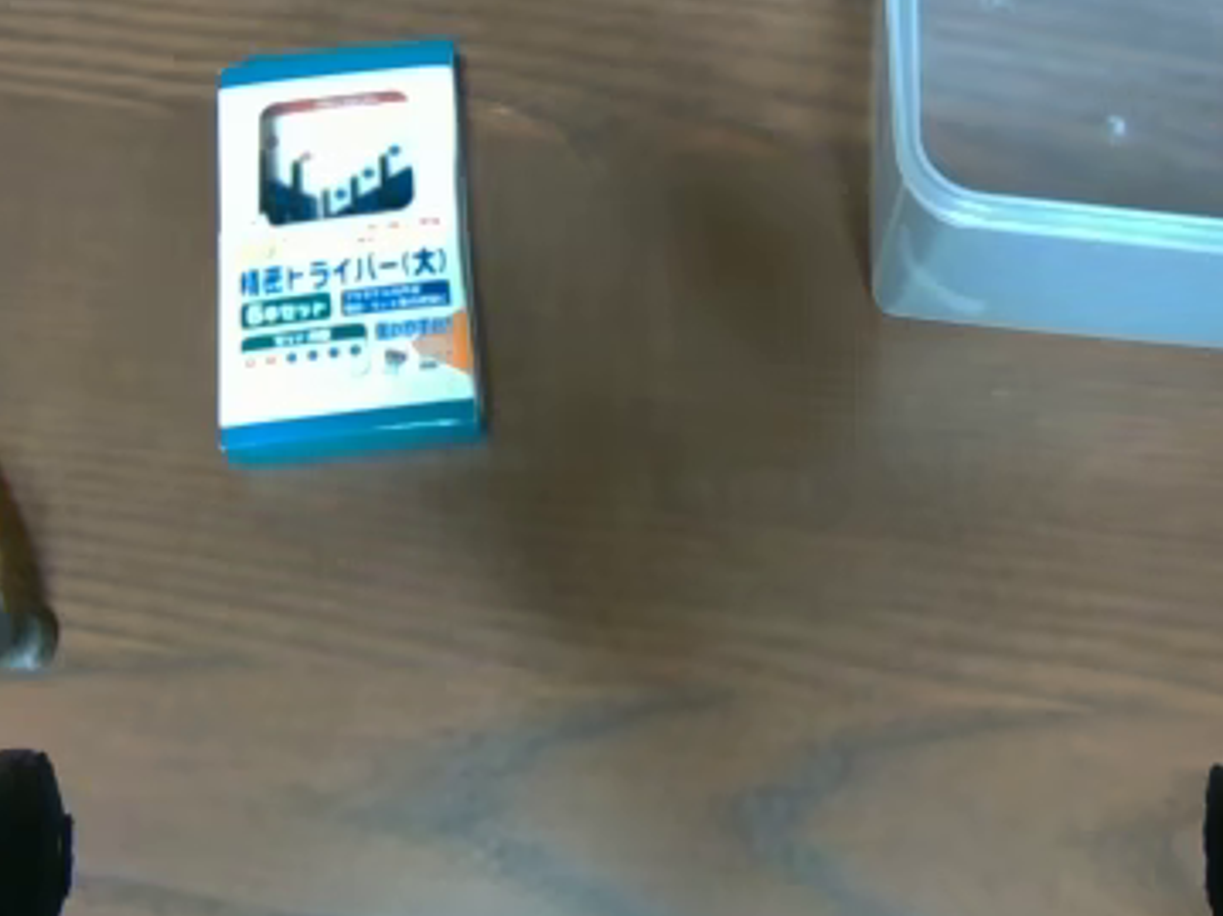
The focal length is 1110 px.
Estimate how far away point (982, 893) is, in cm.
30.9
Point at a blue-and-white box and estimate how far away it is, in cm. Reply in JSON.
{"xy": [349, 372], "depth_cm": 33.0}
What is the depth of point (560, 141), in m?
0.38
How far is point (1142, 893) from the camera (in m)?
0.31
